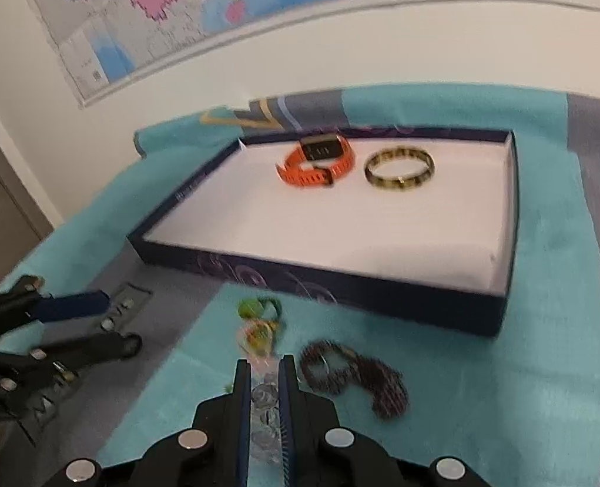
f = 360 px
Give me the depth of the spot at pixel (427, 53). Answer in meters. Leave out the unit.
0.331
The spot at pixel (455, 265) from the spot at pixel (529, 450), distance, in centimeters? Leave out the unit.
11.9
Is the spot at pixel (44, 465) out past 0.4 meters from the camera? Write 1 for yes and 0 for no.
0
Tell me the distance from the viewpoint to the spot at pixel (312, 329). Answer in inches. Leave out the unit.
8.0
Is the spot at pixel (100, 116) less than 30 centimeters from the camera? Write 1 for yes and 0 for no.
0
